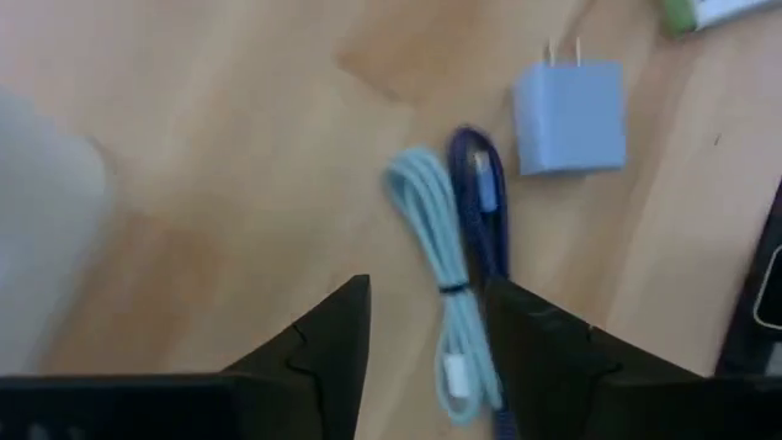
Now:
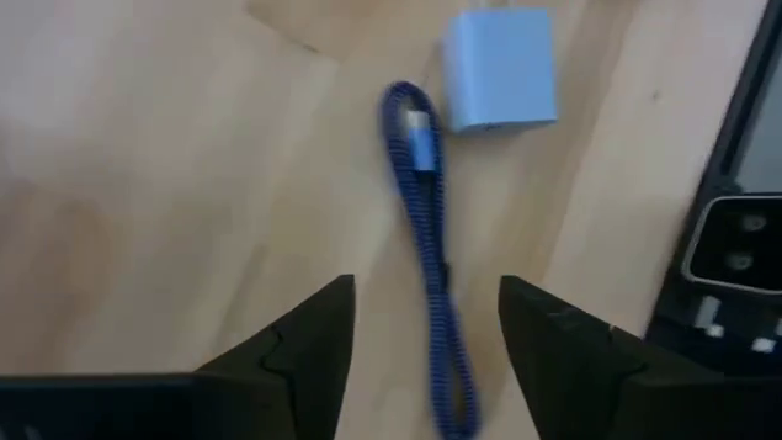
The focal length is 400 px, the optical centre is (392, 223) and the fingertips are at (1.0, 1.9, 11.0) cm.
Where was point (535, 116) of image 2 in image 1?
[601, 162]
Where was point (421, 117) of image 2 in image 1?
[484, 158]
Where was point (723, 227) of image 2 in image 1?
out of view
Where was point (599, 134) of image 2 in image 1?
[661, 178]
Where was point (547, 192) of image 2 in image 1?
[611, 232]
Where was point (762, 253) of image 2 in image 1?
out of view
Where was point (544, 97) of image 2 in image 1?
[610, 144]
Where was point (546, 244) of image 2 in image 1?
[609, 282]
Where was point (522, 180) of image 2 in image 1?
[586, 220]
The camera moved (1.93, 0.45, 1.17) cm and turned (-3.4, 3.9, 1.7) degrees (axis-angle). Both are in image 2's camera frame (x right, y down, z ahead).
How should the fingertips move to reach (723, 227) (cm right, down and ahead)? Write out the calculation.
In image 1: out of view, so can't triangulate
Depth ≈ 17.9 cm
Right of the camera ≈ 15.0 cm
Down from the camera ≈ 0.2 cm
From the fingertips = (right, down, depth) - fingertips = (15.0, 0.2, 17.9) - (1.0, 1.9, 11.0) = (14.0, -1.7, 6.9) cm
Between the fingers? no
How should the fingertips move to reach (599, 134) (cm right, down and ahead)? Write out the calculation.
In image 1: (661, 178)
Lens distortion: small
Without the rotation = (661, 178) rotated by (3.4, -3.9, -1.7) degrees = (624, 149)
Disparity in x = 624 - 599 = 25 px
Pixels from centre = 624 - 392 = 232 px
Depth = (focal length · move right - pixels from centre · move ahead) / disparity = (400 · 1.93 - 232 · 1.17) / 25 = (772 - 271.44) / 25 = 500.56 / 25 = 20.0 cm
Right of the camera = (x - centre x) · depth / focal length = (599 - 392) · 20.0 / 400 = 10.3 cm
Down from the camera = (y - centre y) · depth / focal length = (134 - 223) · 20.0 / 400 = -4.5 cm
From the fingertips = (right, down, depth) - fingertips = (10.3, -4.5, 20.0) - (1.0, 1.9, 11.0) = (9.3, -6.4, 9.0) cm
Between the fingers? no
